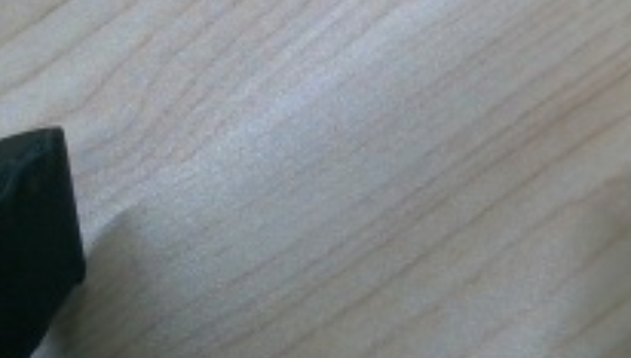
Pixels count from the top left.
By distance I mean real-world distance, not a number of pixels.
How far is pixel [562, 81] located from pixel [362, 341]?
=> 2.1 inches
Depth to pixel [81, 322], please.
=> 3.8 inches
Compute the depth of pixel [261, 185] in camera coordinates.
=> 4.1 inches
